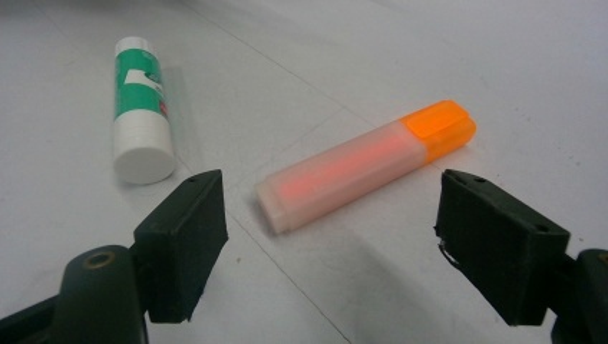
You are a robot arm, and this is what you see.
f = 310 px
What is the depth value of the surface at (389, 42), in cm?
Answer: 22.9
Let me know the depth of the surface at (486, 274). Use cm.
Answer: 7.6
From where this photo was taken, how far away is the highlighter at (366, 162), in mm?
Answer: 144
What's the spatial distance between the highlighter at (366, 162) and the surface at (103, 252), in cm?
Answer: 10.8
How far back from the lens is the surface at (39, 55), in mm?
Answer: 216
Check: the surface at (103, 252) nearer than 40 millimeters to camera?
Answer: No.
